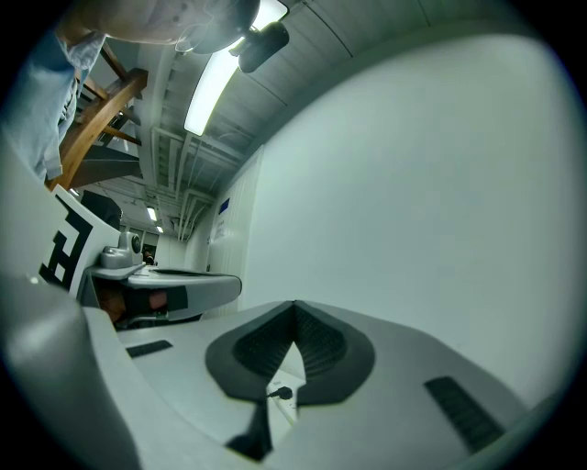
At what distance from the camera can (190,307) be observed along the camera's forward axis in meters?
0.098

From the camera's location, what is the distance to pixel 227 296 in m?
0.132

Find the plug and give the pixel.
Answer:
(282, 394)
